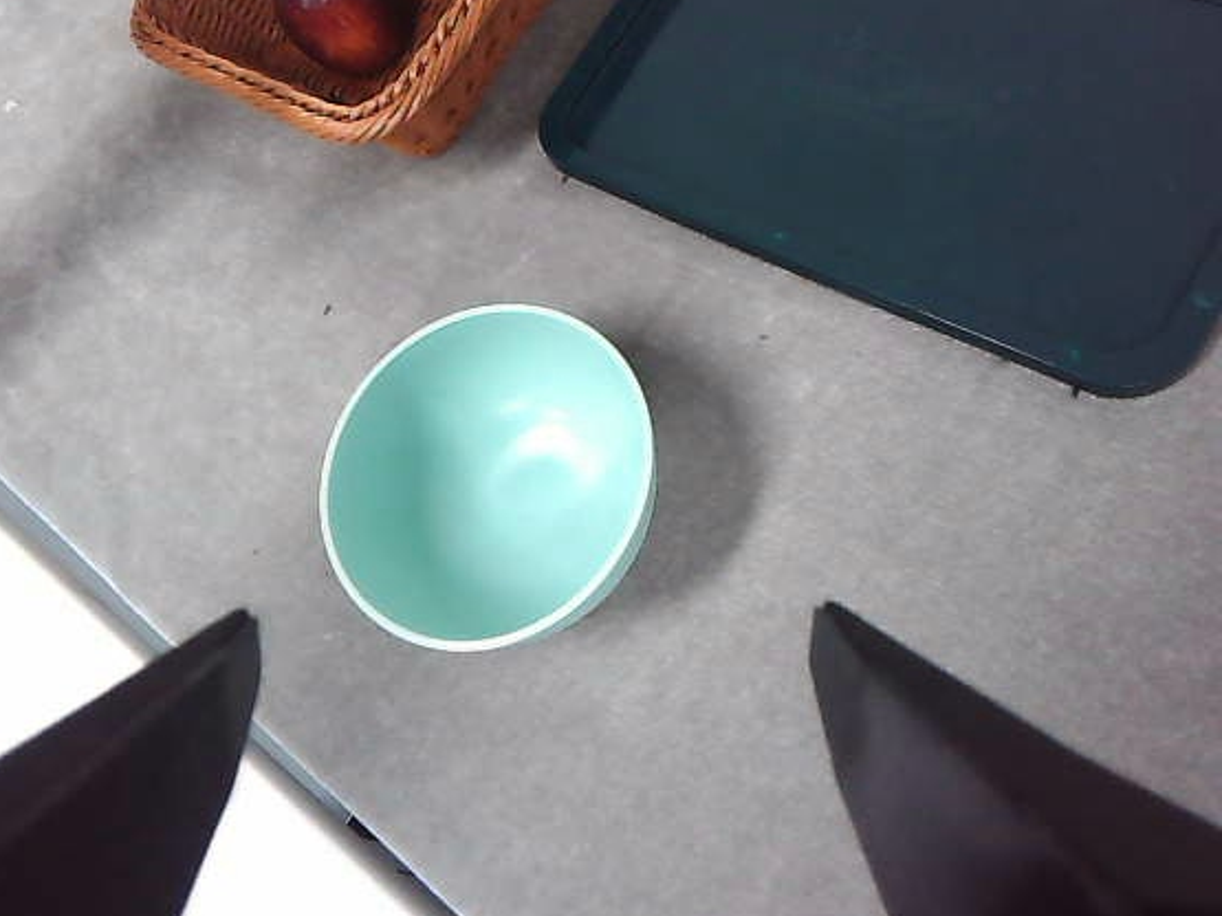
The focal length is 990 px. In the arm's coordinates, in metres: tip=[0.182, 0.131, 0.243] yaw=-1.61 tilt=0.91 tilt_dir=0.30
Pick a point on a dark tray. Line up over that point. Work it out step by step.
Dark tray: pixel (945, 115)
Spot straight below the gripper: (813, 805)
Gap right in the image ≈ 0.078 m
Gap up in the image ≈ 0.238 m
Image right, in the arm's axes = (cos(yaw), sin(yaw)) = (cos(-1.61), sin(-1.61)) = (-0.039, -0.999)
Image up, in the arm's axes = (-sin(yaw), cos(yaw)) = (0.999, -0.039)
Move = gap right × image right + gap up × image up = 0.078 × (-0.039, -0.999) + 0.238 × (0.999, -0.039) = (0.235, -0.087) m
Goal = tip + move = (0.182, 0.131) + (0.235, -0.087) = (0.417, 0.044) m
Length of the move = √(0.235² + (-0.087)²) = 0.251 m
Already lined up (within 0.02 m)? 0.251 ≥ 0.02, so no
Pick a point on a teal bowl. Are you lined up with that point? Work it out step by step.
Teal bowl: pixel (489, 456)
Spot straight below the gripper: (813, 805)
Gap right in the image ≈ -0.106 m
Gap up in the image ≈ 0.127 m
Image right, in the arm's axes = (cos(yaw), sin(yaw)) = (cos(-1.61), sin(-1.61)) = (-0.039, -0.999)
Image up, in the arm's axes = (-sin(yaw), cos(yaw)) = (0.999, -0.039)
Move = gap right × image right + gap up × image up = -0.106 × (-0.039, -0.999) + 0.127 × (0.999, -0.039) = (0.131, 0.101) m
Goal = tip + move = (0.182, 0.131) + (0.131, 0.101) = (0.313, 0.232) m
Length of the move = √(0.131² + 0.101²) = 0.165 m
Lined up (within 0.02 m)? 0.165 ≥ 0.02, so no
